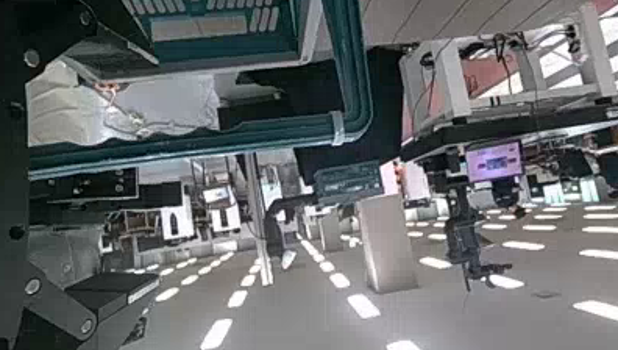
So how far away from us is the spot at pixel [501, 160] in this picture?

6.0 ft.

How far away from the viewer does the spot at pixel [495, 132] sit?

5.7 ft.

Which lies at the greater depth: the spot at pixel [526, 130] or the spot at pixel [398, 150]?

The spot at pixel [398, 150].

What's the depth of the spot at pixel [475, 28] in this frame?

2.1 ft.

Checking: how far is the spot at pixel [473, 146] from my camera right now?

6.0 ft.

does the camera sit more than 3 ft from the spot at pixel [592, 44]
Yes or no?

Yes.

